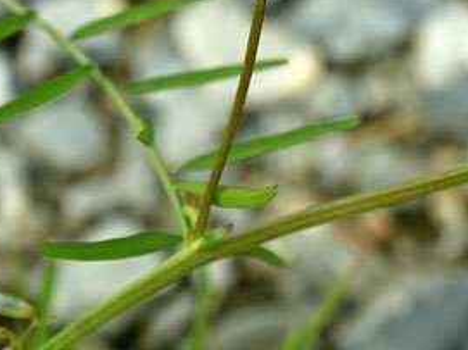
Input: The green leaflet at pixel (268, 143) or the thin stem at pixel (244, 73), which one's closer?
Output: Out of the thin stem at pixel (244, 73) and the green leaflet at pixel (268, 143), closest to the camera is the thin stem.
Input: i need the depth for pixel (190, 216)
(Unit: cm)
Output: The z-distance from the camera to pixel (190, 216) is 12.9 cm.
